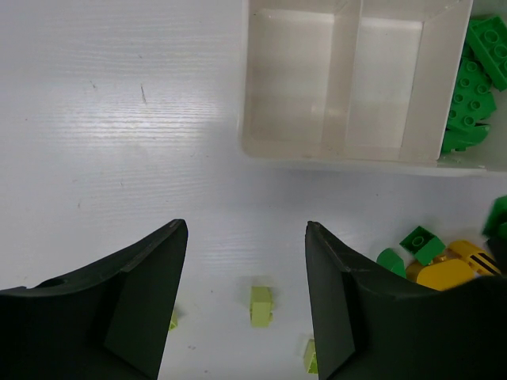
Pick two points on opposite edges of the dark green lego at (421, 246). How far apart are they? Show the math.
Physical span ≈ 3.0 cm
Opposite edges: (414, 255), (433, 235)
Span in the image = √((433 - 414)² + (255 - 235)²) = 28 px
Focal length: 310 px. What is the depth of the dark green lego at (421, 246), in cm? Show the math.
Distance = focal length × physical span / span in the image = 310 × 3.0 / 28 = 33.2 cm
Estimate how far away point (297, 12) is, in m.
0.29
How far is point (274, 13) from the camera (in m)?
0.28
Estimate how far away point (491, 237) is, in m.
0.19
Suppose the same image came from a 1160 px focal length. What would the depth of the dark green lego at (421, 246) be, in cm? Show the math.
Distance = focal length × physical span / span in the image = 1160 × 3.0 / 28 = 124.3 cm
